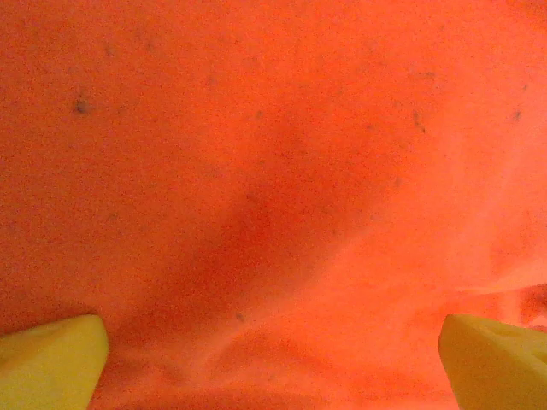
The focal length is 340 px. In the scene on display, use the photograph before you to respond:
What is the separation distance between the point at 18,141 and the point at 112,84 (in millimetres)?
21

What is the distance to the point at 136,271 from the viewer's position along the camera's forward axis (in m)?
0.087

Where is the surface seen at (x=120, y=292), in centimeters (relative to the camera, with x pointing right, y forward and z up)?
(-3.9, 8.8, -2.3)

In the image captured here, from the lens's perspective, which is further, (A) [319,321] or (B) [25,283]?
(A) [319,321]

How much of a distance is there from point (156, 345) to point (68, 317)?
0.080ft

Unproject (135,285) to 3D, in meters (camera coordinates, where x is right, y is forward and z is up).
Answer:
(-0.035, 0.089, -0.021)

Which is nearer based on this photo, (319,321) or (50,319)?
(50,319)

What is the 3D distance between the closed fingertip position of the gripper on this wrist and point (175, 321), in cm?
2.8

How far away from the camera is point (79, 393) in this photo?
0.083 metres

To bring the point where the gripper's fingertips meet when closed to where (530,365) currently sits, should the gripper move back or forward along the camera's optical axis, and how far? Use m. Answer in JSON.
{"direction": "back", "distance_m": 0.029}

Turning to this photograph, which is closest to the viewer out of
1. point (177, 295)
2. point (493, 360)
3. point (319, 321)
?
point (493, 360)

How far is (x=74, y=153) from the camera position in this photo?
0.071m

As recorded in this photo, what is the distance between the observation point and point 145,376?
3.85 inches

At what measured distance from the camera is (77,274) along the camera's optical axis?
80mm

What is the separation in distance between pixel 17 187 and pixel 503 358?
0.107 metres

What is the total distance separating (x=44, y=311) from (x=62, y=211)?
0.086 feet

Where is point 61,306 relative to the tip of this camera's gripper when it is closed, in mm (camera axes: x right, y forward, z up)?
(-51, -12, 11)

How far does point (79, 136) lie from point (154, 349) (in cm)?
6.2

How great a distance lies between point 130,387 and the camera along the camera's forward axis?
9.6 centimetres

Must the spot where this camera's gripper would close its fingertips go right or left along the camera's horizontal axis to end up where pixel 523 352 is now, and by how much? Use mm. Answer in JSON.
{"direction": "right", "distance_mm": 51}

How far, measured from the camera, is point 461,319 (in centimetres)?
8.5

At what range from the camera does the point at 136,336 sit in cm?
9.4

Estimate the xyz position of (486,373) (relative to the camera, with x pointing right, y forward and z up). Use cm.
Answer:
(4.9, 7.5, -3.8)

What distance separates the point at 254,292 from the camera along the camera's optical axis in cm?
9.8

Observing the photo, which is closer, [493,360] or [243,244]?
[493,360]

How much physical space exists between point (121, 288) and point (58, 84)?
0.166ft

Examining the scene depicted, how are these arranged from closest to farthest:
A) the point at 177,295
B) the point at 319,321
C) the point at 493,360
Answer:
the point at 493,360 → the point at 177,295 → the point at 319,321
